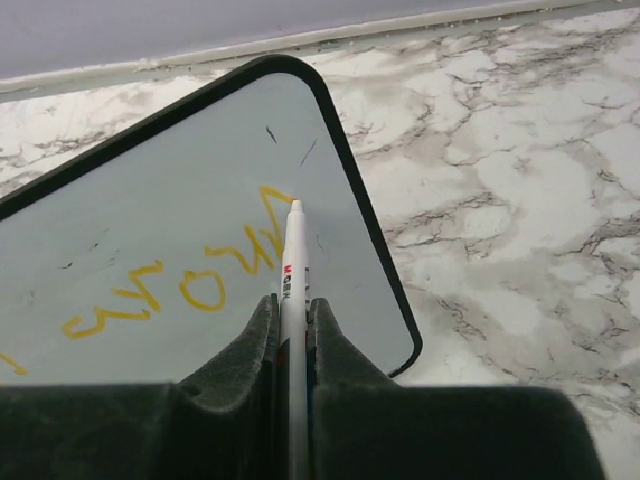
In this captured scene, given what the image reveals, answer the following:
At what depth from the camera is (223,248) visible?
18.3cm

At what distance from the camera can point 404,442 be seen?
0.102 ft

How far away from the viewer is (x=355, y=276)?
0.21 metres

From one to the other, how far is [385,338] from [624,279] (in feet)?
0.60

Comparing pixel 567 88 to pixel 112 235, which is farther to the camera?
pixel 567 88

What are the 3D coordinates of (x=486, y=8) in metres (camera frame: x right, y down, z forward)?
(0.165, -0.230, 0.437)

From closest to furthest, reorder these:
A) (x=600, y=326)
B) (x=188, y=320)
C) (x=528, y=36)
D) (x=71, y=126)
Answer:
(x=188, y=320)
(x=600, y=326)
(x=528, y=36)
(x=71, y=126)

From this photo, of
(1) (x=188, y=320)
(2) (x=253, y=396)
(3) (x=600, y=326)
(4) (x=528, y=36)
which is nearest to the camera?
(2) (x=253, y=396)

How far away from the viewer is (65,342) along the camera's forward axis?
182 mm

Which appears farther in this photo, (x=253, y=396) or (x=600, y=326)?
(x=600, y=326)

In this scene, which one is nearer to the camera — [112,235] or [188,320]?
[112,235]

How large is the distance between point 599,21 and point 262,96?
0.40m

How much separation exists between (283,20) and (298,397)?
0.46 meters

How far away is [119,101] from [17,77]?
16.8cm

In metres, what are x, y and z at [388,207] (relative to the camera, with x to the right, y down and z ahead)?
(0.056, -0.026, 0.357)

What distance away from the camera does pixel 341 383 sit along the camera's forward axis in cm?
8.0

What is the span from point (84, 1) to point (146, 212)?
1.353ft

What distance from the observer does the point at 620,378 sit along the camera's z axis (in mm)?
274

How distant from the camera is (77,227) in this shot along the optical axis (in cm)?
15.8

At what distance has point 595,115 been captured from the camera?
0.36 metres

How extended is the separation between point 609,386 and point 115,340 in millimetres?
290

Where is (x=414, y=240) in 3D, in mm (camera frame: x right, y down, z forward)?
(73, 0, 341)

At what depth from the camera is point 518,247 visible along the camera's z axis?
323mm
